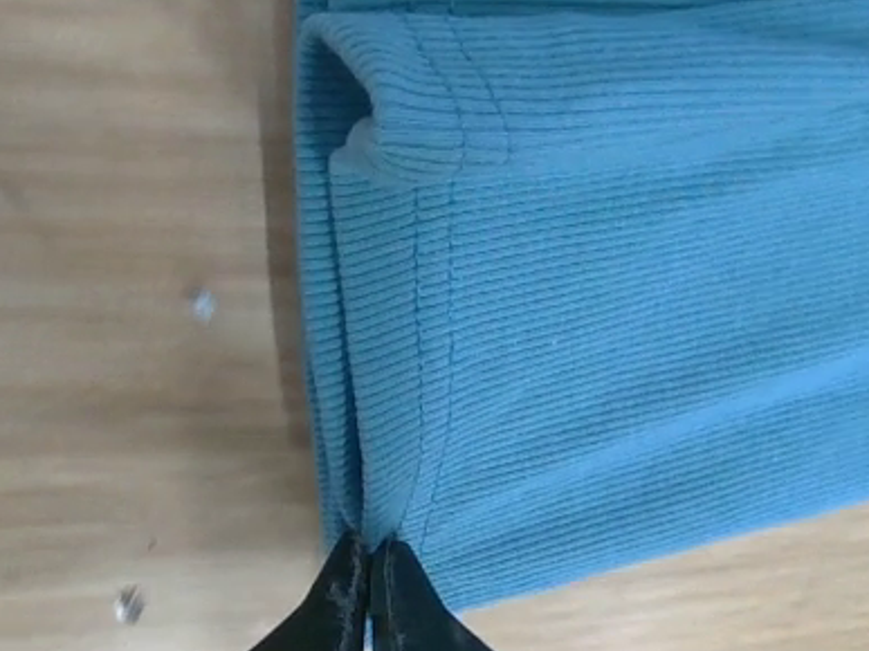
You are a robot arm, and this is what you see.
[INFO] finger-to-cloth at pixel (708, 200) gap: 3 in.
